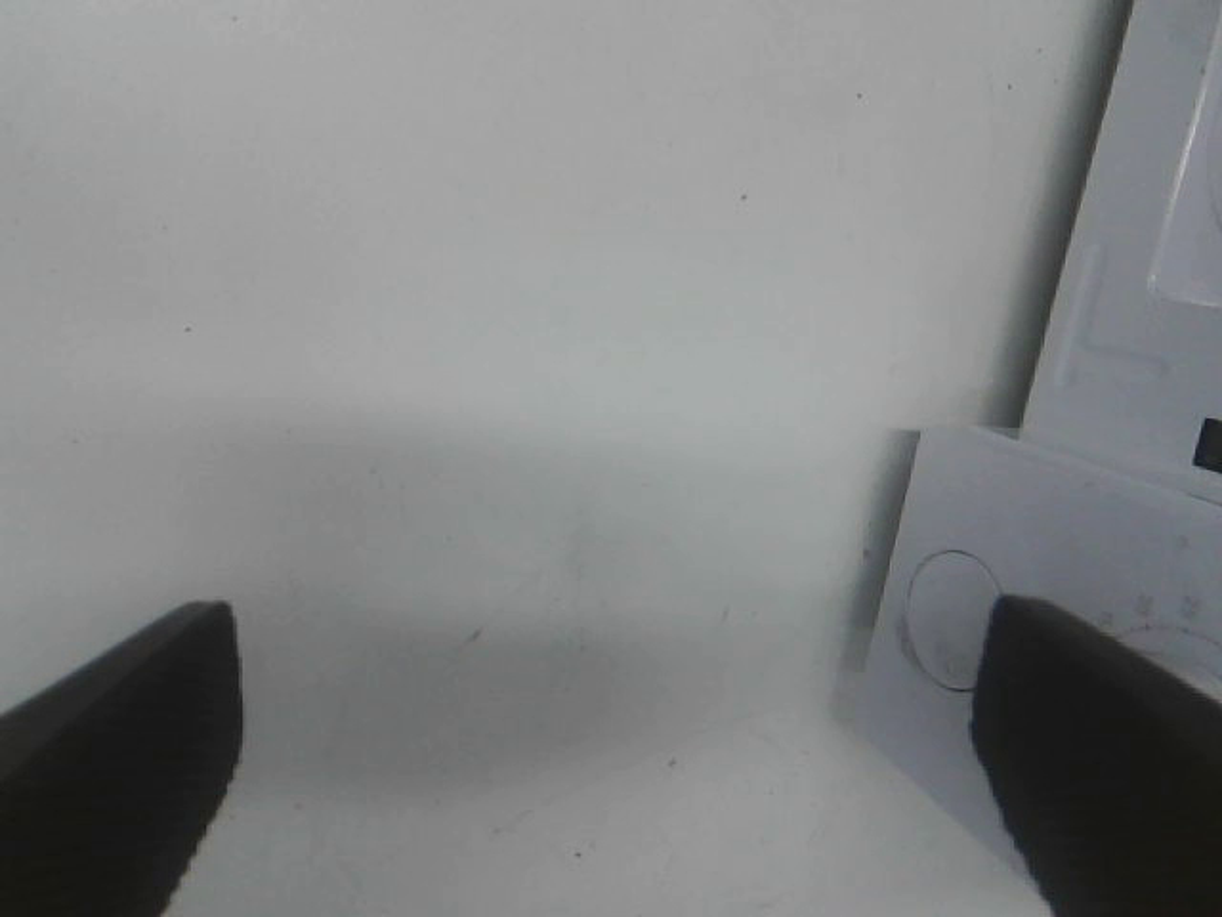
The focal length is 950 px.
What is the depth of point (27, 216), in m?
0.200
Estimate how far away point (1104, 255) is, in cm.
22.9
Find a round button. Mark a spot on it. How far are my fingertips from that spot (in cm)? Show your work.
Where the fingertips would meet: pixel (612, 670), depth ≈ 12.0 cm
Round button: pixel (951, 591), depth ≈ 25.2 cm
Forward = object depth − fingertip depth = 25.2 − 12.0 = 13.2 cm
Right of the fingertips ≈ 8.9 cm
Down from the fingertips ≈ 1.3 cm
Straight-line distance = √(forward² + right² + down²) = √(13.2² + 8.9² + 1.3²) = 16.0 cm
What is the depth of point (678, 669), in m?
0.281
